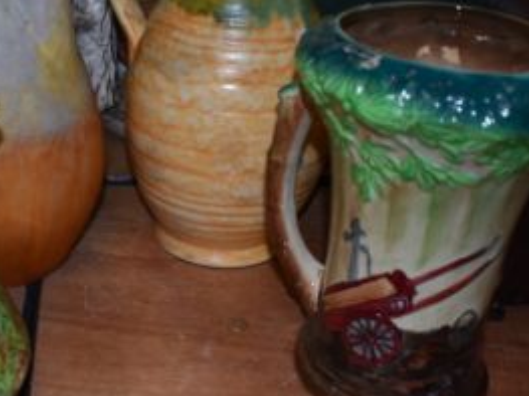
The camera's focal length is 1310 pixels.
i need the depth for the jug handle near (286,202)
Close to 28.5 inches.

Find the distance between the jug foot near (393,394) and the jug handle near (286,202).
That's roughly 4.7 inches.

If I'm looking through this camera, how far away is the jug foot near (393,394)?
Estimated at 27.7 inches.

